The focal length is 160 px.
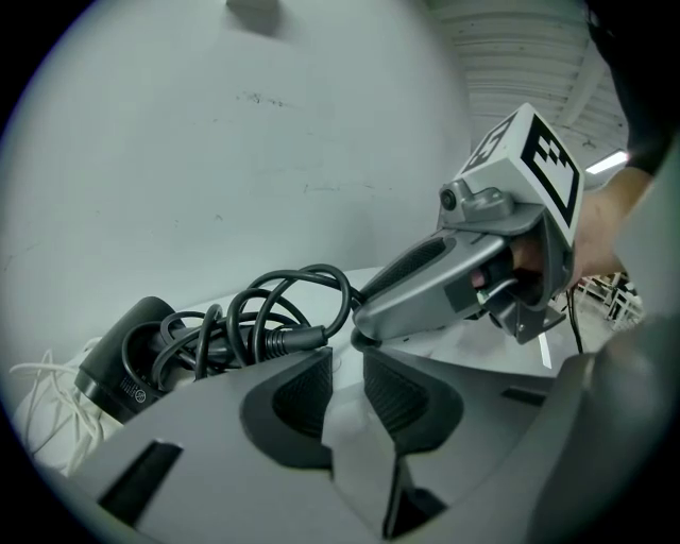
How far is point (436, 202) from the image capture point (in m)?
0.760

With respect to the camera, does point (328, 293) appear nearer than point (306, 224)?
Yes

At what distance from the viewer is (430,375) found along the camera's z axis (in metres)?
0.065

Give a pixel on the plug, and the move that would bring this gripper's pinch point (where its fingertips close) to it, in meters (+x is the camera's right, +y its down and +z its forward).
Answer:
[293,341], offset (-0.042, -0.003, -0.004)

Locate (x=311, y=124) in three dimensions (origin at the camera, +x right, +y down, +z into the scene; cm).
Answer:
(-5.6, -27.1, 23.3)

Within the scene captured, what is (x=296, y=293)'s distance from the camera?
260 millimetres

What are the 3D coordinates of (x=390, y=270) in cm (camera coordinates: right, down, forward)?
(4.2, 0.0, 13.7)

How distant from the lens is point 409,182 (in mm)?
517

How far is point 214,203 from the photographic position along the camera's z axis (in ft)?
0.608

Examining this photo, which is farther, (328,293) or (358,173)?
(358,173)

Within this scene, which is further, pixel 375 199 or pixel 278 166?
pixel 375 199

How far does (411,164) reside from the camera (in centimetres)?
49.3

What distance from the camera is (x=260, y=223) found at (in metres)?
0.245

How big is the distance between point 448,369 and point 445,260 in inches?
2.32

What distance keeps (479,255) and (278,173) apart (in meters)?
0.288

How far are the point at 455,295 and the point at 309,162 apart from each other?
31.1cm

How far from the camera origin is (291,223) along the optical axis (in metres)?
0.284
